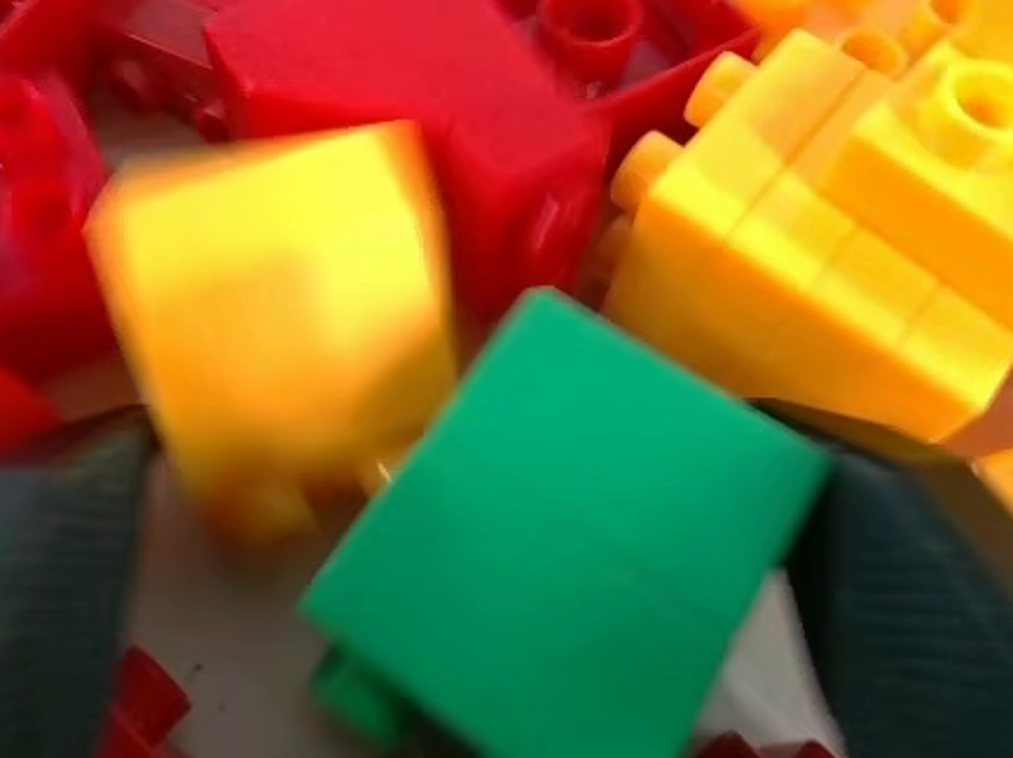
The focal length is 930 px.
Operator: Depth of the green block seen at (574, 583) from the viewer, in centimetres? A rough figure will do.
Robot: About 8 cm
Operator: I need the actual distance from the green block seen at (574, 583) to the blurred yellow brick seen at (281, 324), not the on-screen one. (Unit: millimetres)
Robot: About 36 mm
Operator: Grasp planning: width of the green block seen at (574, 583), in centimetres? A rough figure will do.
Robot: About 3 cm
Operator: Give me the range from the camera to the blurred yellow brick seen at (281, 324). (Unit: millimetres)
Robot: About 89 mm
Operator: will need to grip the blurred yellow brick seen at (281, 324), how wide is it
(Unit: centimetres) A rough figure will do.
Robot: About 3 cm
